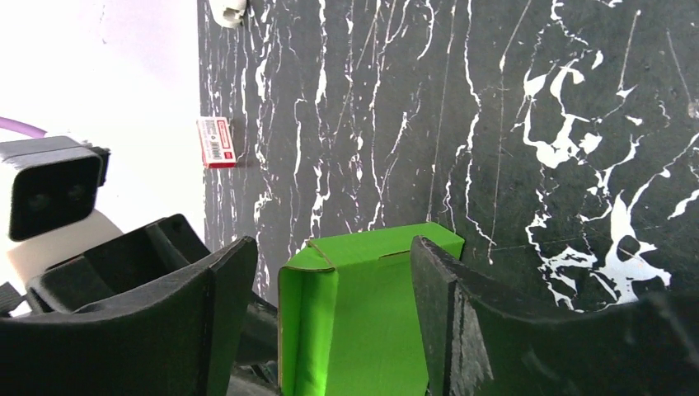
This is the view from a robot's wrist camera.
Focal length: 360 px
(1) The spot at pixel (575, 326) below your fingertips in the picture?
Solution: Yes.
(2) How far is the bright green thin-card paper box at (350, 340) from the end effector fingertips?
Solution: Close to 2.0 in.
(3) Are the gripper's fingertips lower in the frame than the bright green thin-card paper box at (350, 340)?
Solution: No.
